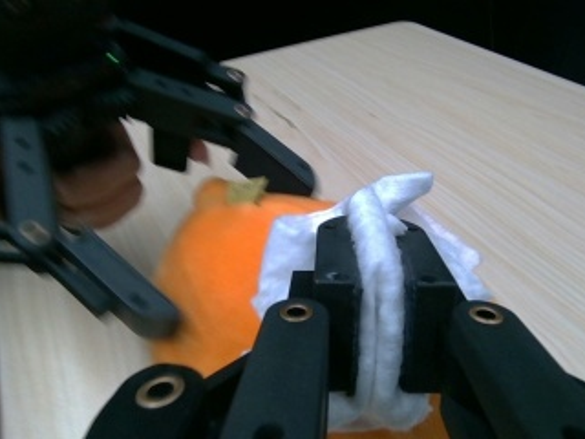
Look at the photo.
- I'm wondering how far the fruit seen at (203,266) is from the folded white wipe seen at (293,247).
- ~0.03 m
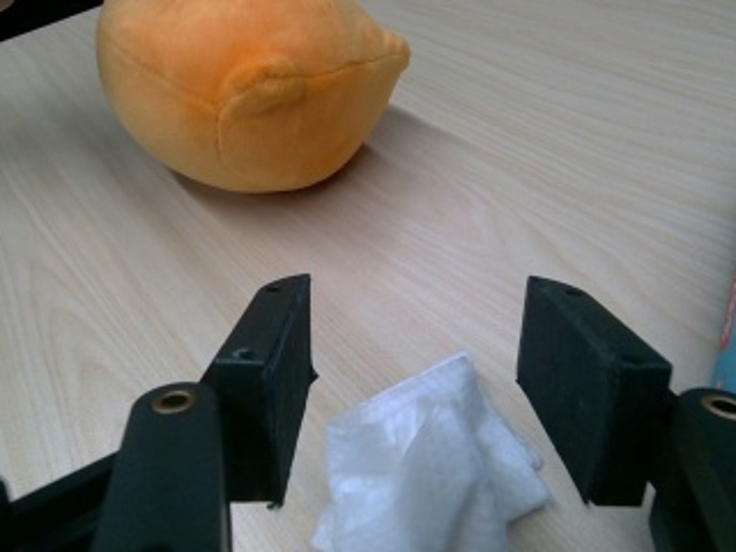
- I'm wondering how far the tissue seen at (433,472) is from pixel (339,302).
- ~0.09 m
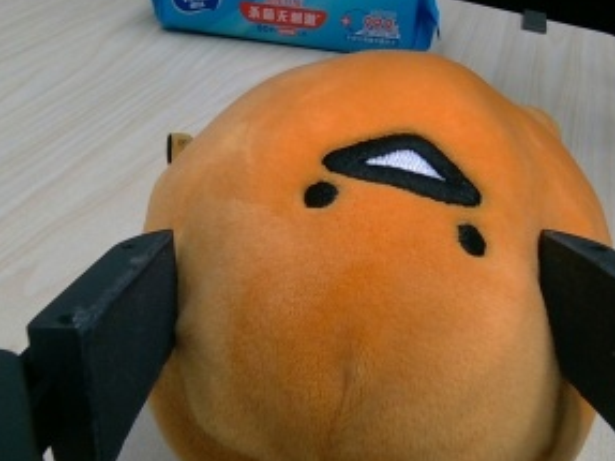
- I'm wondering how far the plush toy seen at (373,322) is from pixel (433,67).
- ~0.06 m
